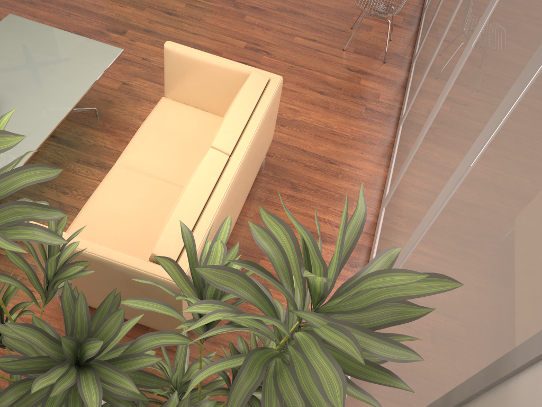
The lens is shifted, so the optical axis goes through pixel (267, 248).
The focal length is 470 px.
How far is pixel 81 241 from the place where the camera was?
2275 mm

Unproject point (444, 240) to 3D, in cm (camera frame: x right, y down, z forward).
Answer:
(69, -3, 183)

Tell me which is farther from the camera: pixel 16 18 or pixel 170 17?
pixel 170 17

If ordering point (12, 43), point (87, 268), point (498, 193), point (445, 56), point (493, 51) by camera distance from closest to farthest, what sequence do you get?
1. point (498, 193)
2. point (493, 51)
3. point (87, 268)
4. point (445, 56)
5. point (12, 43)

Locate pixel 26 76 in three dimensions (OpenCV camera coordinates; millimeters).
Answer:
(-1655, -1187, 3212)

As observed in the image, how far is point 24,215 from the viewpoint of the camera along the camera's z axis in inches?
57.1

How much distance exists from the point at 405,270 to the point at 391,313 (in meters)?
0.17

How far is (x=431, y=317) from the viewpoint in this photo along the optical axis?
5.52 ft

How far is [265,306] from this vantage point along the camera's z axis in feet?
4.18

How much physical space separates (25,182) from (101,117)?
107 inches

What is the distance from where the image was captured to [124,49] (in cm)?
441

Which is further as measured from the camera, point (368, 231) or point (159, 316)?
point (368, 231)

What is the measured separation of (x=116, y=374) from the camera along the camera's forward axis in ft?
4.60

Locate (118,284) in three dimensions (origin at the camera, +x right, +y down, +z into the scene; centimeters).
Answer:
(-76, 18, 239)

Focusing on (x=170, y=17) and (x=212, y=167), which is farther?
(x=170, y=17)

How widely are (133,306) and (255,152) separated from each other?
170 cm

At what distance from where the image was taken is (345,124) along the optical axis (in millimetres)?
4238

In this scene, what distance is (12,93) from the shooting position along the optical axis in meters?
3.10

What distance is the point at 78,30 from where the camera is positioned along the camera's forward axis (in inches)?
176

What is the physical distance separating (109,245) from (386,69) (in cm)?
350

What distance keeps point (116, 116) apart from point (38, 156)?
2.34ft

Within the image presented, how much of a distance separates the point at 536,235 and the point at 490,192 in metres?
0.42

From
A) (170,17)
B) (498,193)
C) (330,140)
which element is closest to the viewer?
(498,193)
